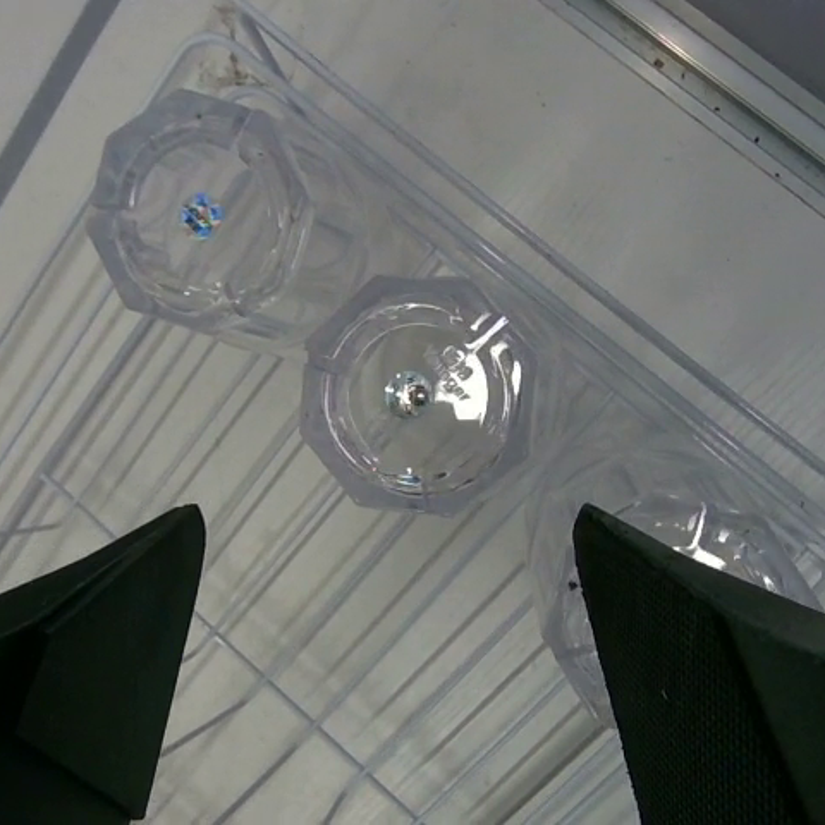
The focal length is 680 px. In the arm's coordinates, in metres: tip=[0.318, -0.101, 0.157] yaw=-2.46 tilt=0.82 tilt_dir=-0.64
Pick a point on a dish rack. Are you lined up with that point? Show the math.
Dish rack: at (370, 678)
Where the gripper would land if lowered vertically: (419, 477)
Offset right in the picture ≈ -0.048 m
Offset up in the picture ≈ -0.115 m
Picture right, in the arm's axes = (cos(yaw), sin(yaw)) = (cos(-2.46), sin(-2.46)) = (-0.777, -0.630)
Picture up, in the arm's axes = (-sin(yaw), cos(yaw)) = (0.630, -0.777)
Move = offset right · picture right + offset up · picture up = -0.048 · (-0.777, -0.630) + (-0.115) · (0.630, -0.777) = (-0.035, 0.120) m
Goal = tip + move = (0.318, -0.101) + (-0.035, 0.120) = (0.283, 0.019) m
Length of the move = √((-0.035)² + 0.120²) = 0.125 m
Lined up (within 0.02 m)? 0.125 ≥ 0.02, so no
